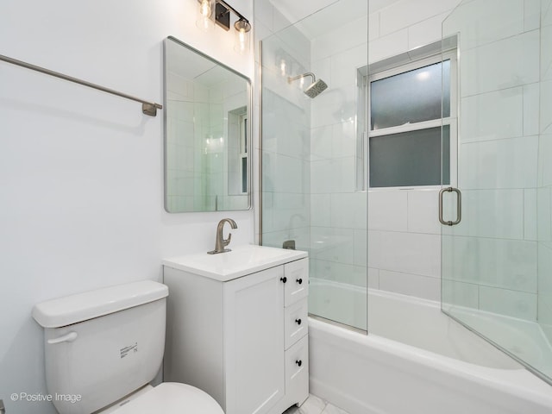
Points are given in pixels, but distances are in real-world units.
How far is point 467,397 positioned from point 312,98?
188 cm

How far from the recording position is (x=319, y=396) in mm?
1435

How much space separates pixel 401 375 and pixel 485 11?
6.71 ft

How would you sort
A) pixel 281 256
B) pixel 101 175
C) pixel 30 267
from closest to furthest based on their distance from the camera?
pixel 30 267
pixel 101 175
pixel 281 256

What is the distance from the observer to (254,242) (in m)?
1.82

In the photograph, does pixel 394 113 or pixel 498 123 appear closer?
pixel 498 123

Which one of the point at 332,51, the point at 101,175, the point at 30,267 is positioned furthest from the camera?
the point at 332,51

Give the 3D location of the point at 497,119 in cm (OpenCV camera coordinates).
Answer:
(127, -50, 145)

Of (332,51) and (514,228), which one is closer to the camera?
(514,228)

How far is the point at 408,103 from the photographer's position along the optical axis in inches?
81.4

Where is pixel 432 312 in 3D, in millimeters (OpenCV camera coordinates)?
(1086, 733, 1756)

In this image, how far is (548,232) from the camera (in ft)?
4.01

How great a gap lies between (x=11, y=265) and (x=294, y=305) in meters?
1.13

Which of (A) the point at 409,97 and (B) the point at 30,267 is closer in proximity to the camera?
(B) the point at 30,267

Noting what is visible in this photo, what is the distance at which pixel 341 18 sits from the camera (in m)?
1.78

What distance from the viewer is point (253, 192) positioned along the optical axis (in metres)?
1.80

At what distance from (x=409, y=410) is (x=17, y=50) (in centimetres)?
207

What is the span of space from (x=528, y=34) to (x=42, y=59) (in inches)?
88.5

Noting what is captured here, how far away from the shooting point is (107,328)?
2.82ft

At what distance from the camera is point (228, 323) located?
97 centimetres

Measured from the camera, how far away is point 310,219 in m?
1.90

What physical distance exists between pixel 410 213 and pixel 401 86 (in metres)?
1.06

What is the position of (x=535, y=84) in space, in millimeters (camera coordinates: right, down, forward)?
(1349, -640, 1317)
